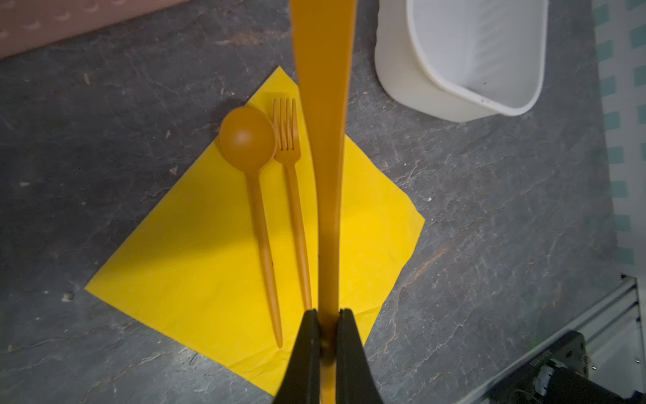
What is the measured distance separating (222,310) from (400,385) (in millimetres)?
191

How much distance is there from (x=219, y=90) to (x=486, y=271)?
1.112ft

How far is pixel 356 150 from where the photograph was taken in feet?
0.700

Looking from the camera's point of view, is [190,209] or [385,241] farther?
[385,241]

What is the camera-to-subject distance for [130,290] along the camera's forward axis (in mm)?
151

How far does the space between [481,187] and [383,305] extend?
18.3 cm

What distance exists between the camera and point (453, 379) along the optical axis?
254mm

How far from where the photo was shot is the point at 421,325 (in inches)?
9.42

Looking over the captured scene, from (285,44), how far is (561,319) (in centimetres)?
50.2

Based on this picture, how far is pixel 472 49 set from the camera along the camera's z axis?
272 millimetres

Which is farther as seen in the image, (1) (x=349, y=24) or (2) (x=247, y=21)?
(2) (x=247, y=21)

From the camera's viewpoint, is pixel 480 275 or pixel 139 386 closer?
pixel 139 386

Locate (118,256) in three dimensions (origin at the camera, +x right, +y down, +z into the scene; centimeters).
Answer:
(-13.8, 3.8, 14.9)

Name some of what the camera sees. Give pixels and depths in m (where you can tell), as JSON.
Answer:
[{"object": "fork", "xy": [286, 139], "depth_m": 0.187}, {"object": "orange knife", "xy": [323, 104]}, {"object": "round spoon", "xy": [248, 138], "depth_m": 0.167}, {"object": "yellow paper napkin", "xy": [195, 265], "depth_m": 0.165}]

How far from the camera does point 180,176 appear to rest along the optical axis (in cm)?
16.4

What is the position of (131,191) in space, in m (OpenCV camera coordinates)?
(-0.134, -0.003, 0.154)

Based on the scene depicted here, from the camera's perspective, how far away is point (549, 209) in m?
0.330

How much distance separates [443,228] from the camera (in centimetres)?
25.4
